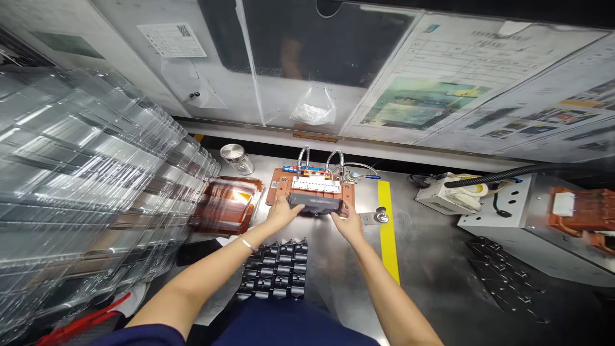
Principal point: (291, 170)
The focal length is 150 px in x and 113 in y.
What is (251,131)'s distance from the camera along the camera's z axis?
0.496 meters

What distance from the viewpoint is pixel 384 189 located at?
25.31 inches

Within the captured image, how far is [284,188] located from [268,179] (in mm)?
131

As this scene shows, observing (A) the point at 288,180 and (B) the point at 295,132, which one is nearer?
(B) the point at 295,132

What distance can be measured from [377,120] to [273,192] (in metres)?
0.440

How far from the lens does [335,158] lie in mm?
581

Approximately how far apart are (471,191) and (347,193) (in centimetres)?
45.7

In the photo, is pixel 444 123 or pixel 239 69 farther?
pixel 444 123

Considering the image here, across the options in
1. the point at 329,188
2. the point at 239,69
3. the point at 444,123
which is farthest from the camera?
the point at 329,188

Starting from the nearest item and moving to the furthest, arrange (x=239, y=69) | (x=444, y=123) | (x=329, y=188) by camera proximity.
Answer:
(x=239, y=69) < (x=444, y=123) < (x=329, y=188)

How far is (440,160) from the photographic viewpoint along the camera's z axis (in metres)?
0.543

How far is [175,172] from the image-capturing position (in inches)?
15.31

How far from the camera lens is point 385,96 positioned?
29.3cm

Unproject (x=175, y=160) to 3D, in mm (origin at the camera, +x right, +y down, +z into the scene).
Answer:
(-293, -33, 383)

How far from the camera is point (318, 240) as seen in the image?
25.71 inches

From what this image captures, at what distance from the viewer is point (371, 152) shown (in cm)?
53.6

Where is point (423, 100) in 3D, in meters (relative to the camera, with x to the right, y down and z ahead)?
(0.254, -0.177, 0.290)

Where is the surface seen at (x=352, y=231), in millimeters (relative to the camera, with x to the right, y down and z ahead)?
(152, 202, 377)

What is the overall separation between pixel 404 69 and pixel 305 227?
0.693 meters

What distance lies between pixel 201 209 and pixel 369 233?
613 millimetres

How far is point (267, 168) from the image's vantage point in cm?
66.1

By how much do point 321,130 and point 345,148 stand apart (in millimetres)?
153
